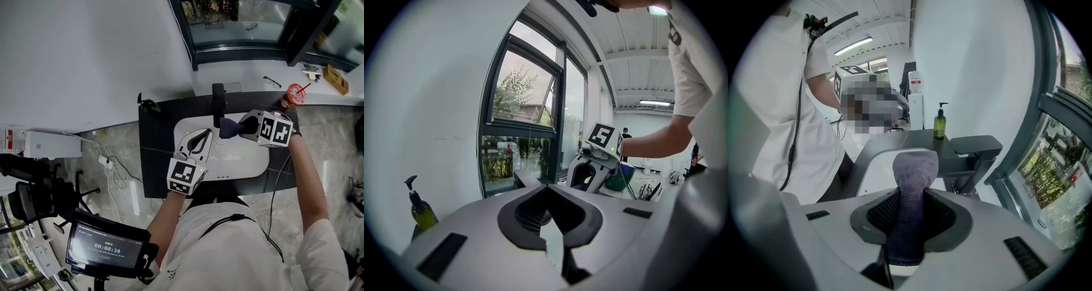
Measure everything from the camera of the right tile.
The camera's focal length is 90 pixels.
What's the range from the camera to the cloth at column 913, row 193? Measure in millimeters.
I'd say 95 mm.
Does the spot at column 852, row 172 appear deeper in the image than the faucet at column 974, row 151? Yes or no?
Yes
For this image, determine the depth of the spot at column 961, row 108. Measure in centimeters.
Looks like 44.1 cm.
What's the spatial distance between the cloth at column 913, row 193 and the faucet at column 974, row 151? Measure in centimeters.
Roughly 10.7 cm.
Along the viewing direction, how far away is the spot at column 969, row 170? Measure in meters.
The depth is 0.149 m.
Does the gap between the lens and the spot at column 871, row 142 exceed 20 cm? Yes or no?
Yes
